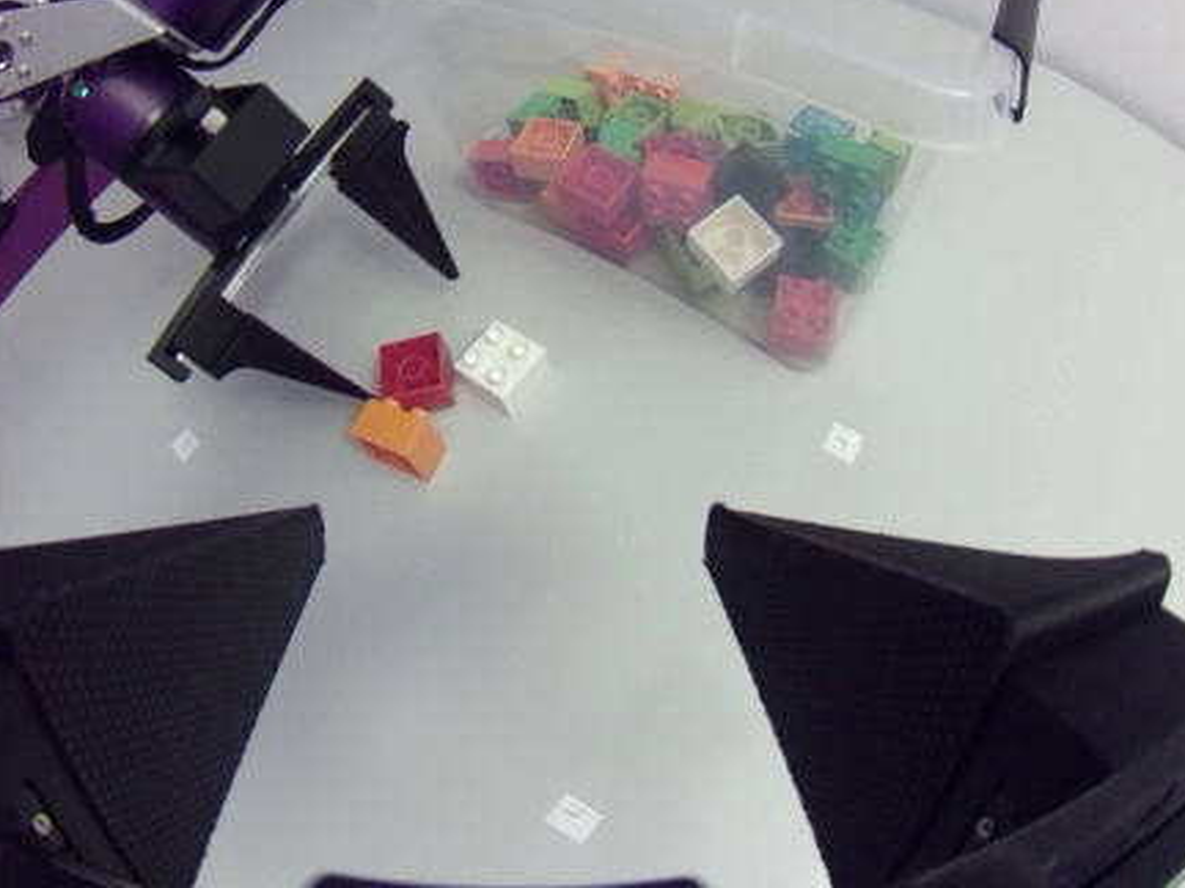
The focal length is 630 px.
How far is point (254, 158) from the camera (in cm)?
19.1
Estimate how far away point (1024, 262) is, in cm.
27.7
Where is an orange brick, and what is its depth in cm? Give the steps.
Position in the image: (397, 435)
Edges: (355, 416), (441, 453)
Size in pixels = sqrt((441 - 355)**2 + (453 - 416)**2) = 94 px
Physical size ~ 4.2 cm
Depth = focal length * physical size / size in pixels = 630 * 4.2 / 94 = 28.1 cm
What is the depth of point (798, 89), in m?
0.137
